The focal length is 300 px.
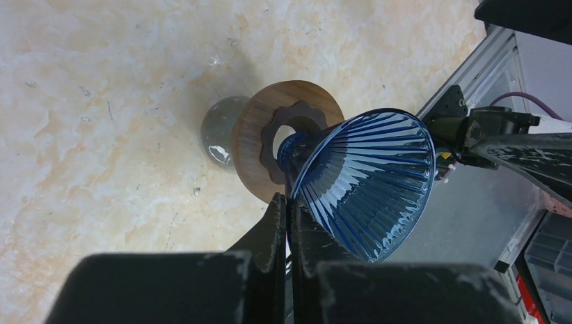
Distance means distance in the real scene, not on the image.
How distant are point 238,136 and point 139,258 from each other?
0.178m

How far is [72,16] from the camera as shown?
0.865ft

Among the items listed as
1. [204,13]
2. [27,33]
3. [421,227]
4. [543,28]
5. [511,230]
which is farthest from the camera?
[511,230]

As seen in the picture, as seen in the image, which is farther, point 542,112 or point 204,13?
point 542,112

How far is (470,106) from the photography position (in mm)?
582

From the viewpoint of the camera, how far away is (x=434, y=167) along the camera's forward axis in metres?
0.165

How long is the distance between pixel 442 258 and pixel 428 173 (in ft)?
1.830

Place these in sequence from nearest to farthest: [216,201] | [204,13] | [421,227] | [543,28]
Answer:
[543,28] < [204,13] < [216,201] < [421,227]

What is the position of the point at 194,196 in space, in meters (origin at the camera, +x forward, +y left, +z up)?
(0.346, 0.105, -0.039)

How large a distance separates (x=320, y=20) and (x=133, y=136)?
0.876 ft

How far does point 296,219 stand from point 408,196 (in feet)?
0.324

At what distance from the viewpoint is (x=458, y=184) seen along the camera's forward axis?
609 mm

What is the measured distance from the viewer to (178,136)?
1.069 feet

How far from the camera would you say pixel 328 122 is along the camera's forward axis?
0.243 metres

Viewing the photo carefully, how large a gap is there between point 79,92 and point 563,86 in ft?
2.802

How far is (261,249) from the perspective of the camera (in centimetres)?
8.1

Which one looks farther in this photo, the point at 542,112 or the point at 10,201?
the point at 542,112

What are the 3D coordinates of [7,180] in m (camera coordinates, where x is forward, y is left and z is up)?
(0.261, 0.242, -0.016)

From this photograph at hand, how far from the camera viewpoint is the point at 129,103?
0.297 m

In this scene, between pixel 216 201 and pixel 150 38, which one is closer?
pixel 150 38

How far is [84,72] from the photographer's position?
0.275m

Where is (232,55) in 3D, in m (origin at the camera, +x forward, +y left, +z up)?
(0.340, 0.061, 0.120)

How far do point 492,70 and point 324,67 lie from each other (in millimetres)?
423
